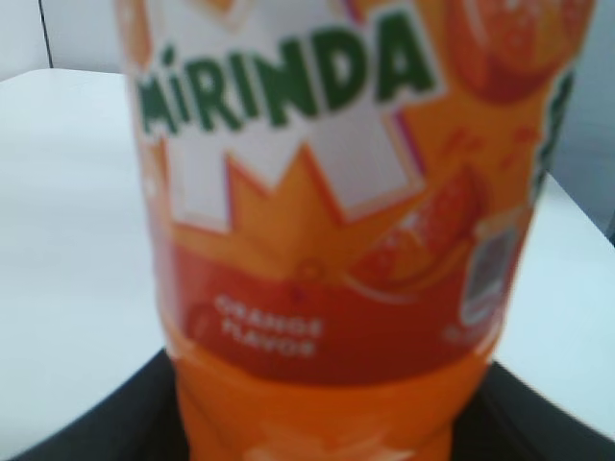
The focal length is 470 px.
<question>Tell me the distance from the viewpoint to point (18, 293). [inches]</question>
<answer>9.8 in</answer>
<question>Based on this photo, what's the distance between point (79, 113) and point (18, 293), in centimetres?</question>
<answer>31.0 cm</answer>
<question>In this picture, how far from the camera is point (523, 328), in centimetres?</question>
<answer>26.2 cm</answer>
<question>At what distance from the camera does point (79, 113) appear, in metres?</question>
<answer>0.506 m</answer>
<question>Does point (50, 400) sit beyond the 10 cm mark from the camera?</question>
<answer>yep</answer>
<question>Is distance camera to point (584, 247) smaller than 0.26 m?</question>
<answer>nope</answer>
